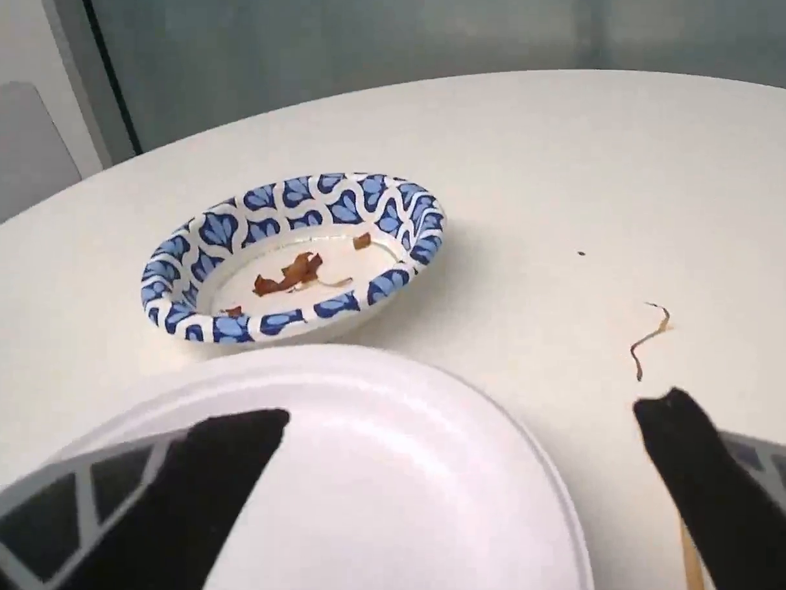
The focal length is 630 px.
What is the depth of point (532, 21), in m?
0.831
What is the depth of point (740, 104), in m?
0.588
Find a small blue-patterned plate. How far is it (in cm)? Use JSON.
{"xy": [203, 277], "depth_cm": 39.6}
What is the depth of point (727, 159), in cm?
48.6
